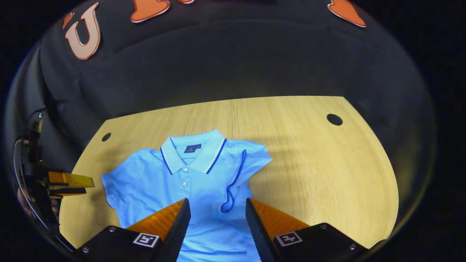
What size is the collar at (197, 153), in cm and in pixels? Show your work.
Real size ≈ 13.8 cm
Opposite edges: (163, 159), (222, 150)
Size in the image = sqrt((222 - 163)^2 + (159 - 150)^2) = 60 px
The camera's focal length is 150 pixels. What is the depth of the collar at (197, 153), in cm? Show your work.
Distance from the camera = focal length * real size / size in the image = 150 * 13.8 / 60 = 34.5 cm
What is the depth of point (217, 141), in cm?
32.8
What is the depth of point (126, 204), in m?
0.25
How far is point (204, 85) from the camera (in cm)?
40.6
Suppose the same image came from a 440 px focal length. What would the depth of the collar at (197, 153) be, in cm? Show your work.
Distance from the camera = focal length * real size / size in the image = 440 * 13.8 / 60 = 101.2 cm
